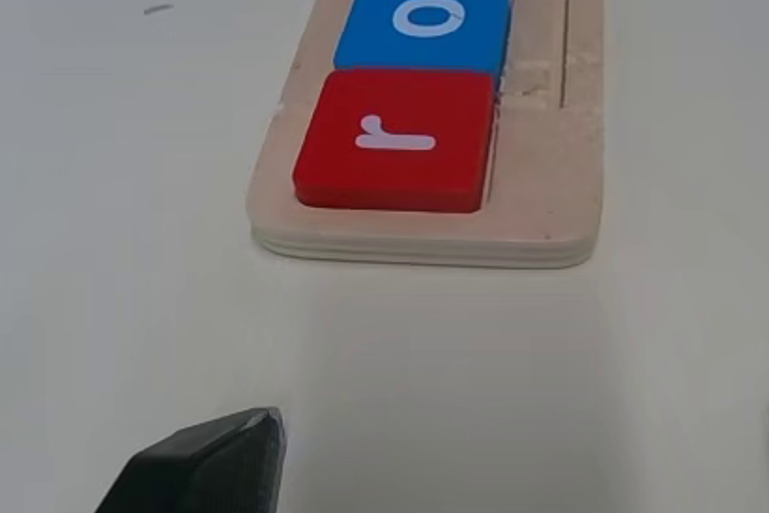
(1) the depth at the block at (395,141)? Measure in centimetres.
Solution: Approximately 12.4 centimetres.
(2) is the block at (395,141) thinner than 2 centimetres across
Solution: No.
